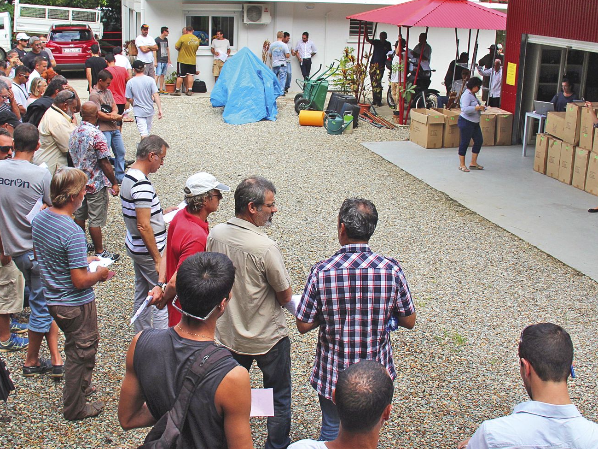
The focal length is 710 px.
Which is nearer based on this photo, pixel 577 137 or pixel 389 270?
pixel 389 270

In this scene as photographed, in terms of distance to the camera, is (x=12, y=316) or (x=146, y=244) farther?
(x=12, y=316)

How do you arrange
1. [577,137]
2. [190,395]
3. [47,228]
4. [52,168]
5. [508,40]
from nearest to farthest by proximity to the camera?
[190,395], [47,228], [52,168], [577,137], [508,40]

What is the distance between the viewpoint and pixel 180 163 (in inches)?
463

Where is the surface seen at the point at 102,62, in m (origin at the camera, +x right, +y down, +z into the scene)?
(-3.93, -3.25, 14.02)

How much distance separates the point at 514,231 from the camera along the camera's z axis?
885 cm

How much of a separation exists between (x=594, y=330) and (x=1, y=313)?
16.3 feet

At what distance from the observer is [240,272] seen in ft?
12.4

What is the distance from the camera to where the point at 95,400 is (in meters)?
4.83

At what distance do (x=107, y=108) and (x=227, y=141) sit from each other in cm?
446

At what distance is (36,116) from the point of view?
8.28 metres

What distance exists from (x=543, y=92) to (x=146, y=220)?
11.2 m

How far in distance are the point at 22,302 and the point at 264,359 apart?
2.54 metres

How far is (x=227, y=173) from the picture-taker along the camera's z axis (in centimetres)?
1120

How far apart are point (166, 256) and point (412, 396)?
2.05m

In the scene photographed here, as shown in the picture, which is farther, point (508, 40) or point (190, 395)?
point (508, 40)

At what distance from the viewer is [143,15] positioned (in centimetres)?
2088

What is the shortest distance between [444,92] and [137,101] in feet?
48.1

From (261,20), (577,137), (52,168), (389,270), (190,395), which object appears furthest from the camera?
(261,20)

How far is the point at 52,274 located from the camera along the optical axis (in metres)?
4.38

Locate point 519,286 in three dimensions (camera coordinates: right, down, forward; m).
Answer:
(2.19, 0.62, 7.20)

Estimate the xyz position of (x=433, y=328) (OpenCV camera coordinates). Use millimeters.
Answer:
(1160, 903, 6214)

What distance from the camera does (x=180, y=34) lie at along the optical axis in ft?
70.1
